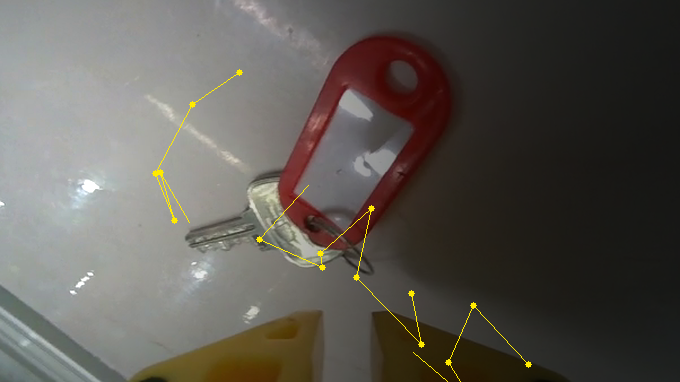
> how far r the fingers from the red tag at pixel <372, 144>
0.04 m
